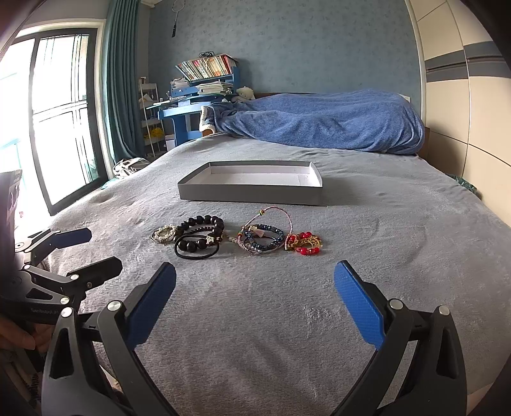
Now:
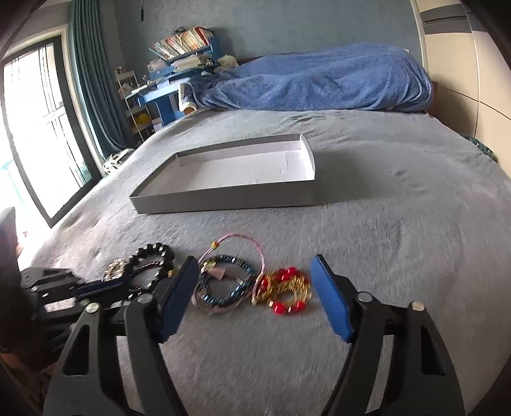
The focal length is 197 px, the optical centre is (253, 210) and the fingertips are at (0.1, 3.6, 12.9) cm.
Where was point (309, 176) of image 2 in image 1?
[318, 185]
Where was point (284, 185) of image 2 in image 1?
[301, 188]
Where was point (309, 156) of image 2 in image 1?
[317, 176]
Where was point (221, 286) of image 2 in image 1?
[262, 240]
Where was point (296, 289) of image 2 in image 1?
[312, 242]
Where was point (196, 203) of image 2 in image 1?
[234, 194]
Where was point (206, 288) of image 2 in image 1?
[252, 240]
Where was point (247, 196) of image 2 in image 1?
[273, 193]
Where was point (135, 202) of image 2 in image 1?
[181, 188]
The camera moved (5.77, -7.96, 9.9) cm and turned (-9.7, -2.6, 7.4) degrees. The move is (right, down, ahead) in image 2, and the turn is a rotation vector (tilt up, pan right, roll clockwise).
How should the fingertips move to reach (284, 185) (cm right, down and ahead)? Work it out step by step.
In image 1: (301, 188)
Lens distortion: small
Corrected for the turn = (301, 188) rotated by (9.7, 2.6, -7.4) degrees = (307, 146)
Shift in y = 146 - 185 = -39 px
Pixels from centre = 146 - 210 = -64 px
Depth = (focal length * move down - pixels from centre * move ahead) / shift = (197 * (-7.96) - (-64) * 9.9) / (-39) = (-1568.12 - (-633.6)) / (-39) = -934.52 / (-39) = 24.0 cm
Right of the camera = (x - centre x) * depth / focal length = (284 - 253) * 24.0 / 197 = 3.8 cm
Down from the camera = (y - centre y) * depth / focal length = (185 - 210) * 24.0 / 197 = -3.0 cm
Offset = (right, down, depth) - fingertips = (3.8, -3.0, 24.0) - (0.1, 3.6, 12.9) = (3.7, -6.6, 11.1) cm
Would the fingertips close on that exact spot? no
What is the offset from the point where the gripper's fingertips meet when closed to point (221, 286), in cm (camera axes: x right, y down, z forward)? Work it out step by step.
In image 1: (262, 240)
Lens distortion: small
Corrected for the turn = (262, 240) rotated by (9.7, 2.6, -7.4) degrees = (272, 205)
Shift in y = 205 - 286 = -81 px
Pixels from centre = 205 - 210 = -5 px
Depth = (focal length * move down - pixels from centre * move ahead) / shift = (197 * (-7.96) - (-5) * 9.9) / (-81) = (-1568.12 - (-49.5)) / (-81) = -1518.62 / (-81) = 18.7 cm
Right of the camera ≈ -3.2 cm
Down from the camera ≈ 7.8 cm
Offset = (right, down, depth) - fingertips = (-3.2, 7.8, 18.7) - (0.1, 3.6, 12.9) = (-3.3, 4.2, 5.8) cm
Would the fingertips close on that exact spot? no
